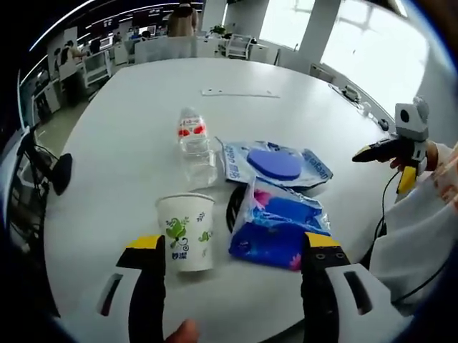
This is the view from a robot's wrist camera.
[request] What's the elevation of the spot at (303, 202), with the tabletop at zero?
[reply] about 1.4 in
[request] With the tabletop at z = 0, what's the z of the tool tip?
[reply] about 3.2 in
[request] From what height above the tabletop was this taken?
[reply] about 8.2 in
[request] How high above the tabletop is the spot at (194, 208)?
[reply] about 2.4 in
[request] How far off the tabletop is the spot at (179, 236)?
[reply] about 2.3 in
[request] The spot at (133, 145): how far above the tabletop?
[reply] about 0.0 in
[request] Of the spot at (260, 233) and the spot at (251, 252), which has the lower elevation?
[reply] the spot at (251, 252)
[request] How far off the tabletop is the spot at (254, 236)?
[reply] about 1.4 in
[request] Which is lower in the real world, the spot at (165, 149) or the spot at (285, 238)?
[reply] the spot at (165, 149)
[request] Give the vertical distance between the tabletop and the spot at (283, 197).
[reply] about 1.5 in
